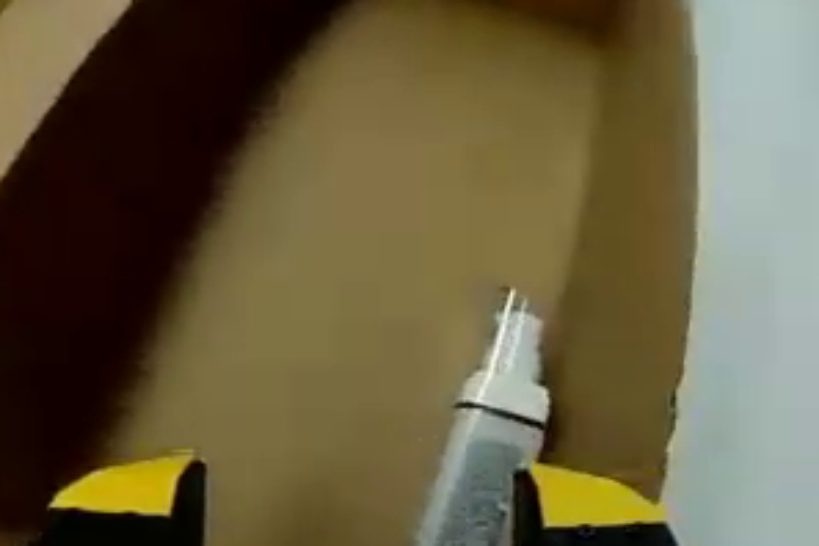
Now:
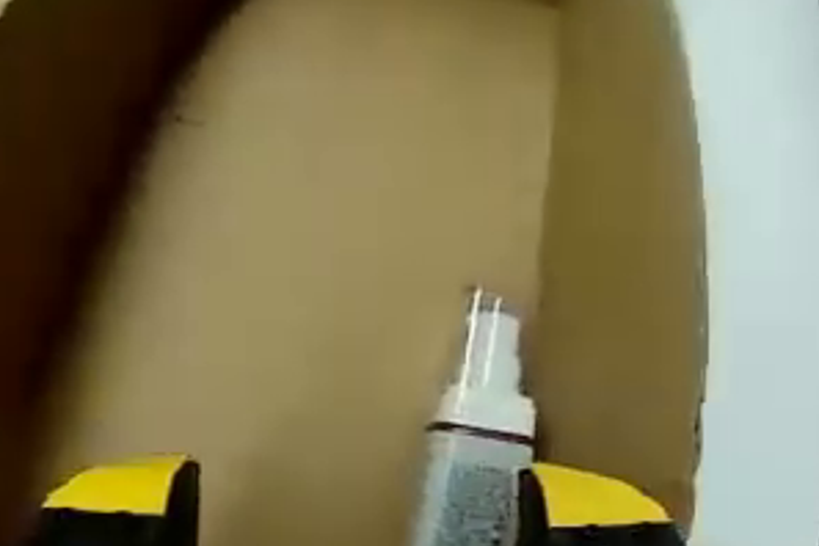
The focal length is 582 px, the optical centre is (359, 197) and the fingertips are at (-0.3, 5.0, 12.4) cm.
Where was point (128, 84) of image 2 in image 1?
[216, 95]
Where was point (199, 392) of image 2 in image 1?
[251, 371]
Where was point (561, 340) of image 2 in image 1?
[580, 341]
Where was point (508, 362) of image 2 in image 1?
[530, 356]
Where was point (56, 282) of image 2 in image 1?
[136, 265]
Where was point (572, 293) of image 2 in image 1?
[594, 299]
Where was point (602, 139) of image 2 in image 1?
[633, 164]
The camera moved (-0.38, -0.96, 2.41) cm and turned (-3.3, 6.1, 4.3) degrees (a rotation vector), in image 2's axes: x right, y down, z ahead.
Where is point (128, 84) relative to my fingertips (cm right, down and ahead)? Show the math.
Match in image 1: (216, 95)
Lens distortion: too large to triangulate
Estimated depth ~ 17.2 cm
Right of the camera ~ -7.4 cm
Down from the camera ~ -3.6 cm
Offset = (right, down, depth) - fingertips = (-7.4, -3.6, 17.2) - (-0.3, 5.0, 12.4) = (-7.1, -8.6, 4.8) cm
Would the fingertips close on that exact spot? no
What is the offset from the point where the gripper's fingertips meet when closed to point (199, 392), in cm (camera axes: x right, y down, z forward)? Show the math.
Match in image 1: (251, 371)
Lens distortion: too large to triangulate
Estimated depth ~ 15.7 cm
Right of the camera ~ -4.6 cm
Down from the camera ~ 5.6 cm
Offset = (right, down, depth) - fingertips = (-4.6, 5.6, 15.7) - (-0.3, 5.0, 12.4) = (-4.3, 0.6, 3.3) cm
Would the fingertips close on that exact spot? no
